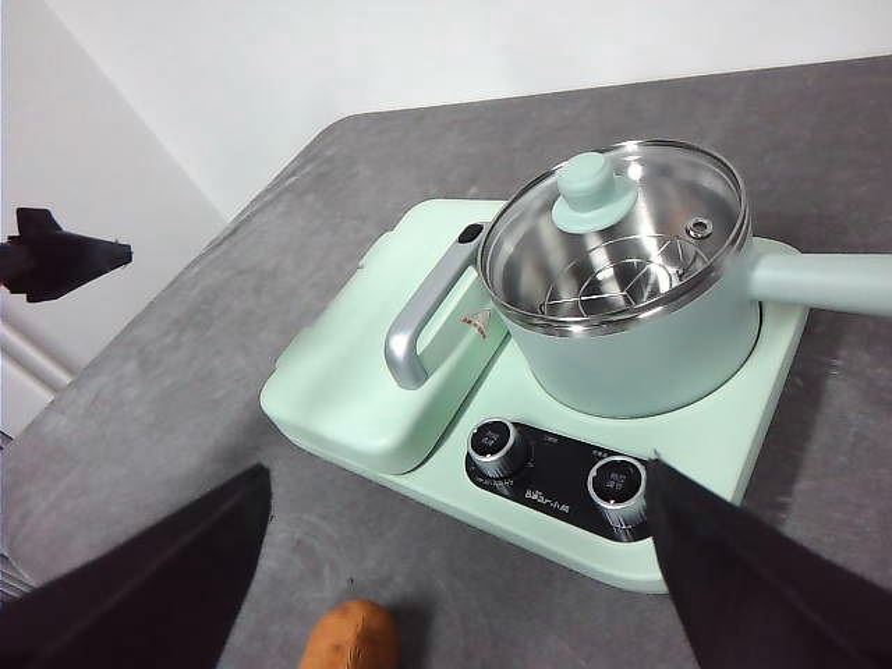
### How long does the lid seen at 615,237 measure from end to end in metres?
Approximately 0.153 m.

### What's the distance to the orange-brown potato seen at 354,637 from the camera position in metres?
Approximately 0.371 m.

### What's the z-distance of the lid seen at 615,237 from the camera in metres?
Approximately 0.359 m.

